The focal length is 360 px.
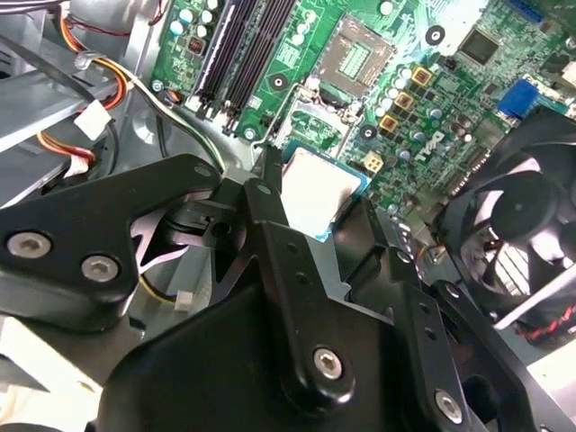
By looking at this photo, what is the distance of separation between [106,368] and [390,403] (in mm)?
54

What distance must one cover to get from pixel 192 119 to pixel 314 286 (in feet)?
0.71

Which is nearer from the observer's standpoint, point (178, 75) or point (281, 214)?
point (281, 214)

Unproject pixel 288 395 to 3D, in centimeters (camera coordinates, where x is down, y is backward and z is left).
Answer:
(3.2, -6.2, 0.0)

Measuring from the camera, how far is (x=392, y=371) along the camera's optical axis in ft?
0.26

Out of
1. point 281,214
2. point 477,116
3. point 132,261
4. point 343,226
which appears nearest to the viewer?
point 132,261

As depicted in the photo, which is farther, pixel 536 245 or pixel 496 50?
pixel 496 50

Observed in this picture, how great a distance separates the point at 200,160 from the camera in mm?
114

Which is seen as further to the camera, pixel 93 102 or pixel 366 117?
pixel 366 117

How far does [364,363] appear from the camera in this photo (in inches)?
3.03

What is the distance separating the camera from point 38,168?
208 mm

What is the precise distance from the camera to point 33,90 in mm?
178

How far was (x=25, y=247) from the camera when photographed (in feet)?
0.21

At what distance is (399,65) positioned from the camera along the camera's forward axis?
238 millimetres

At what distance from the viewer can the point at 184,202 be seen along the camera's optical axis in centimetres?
10.2

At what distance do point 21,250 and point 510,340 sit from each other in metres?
0.20

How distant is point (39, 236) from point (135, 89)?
22.5cm

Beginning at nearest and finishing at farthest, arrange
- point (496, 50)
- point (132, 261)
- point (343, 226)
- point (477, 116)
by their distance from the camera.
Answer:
1. point (132, 261)
2. point (343, 226)
3. point (496, 50)
4. point (477, 116)

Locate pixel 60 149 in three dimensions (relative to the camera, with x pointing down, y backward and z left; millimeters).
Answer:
(-37, -205, 131)

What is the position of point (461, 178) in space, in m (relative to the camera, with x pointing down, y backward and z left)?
(-0.027, -0.276, -0.136)

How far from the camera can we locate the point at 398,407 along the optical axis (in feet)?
0.23

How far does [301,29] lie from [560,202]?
17.2 cm

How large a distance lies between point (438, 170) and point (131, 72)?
239mm
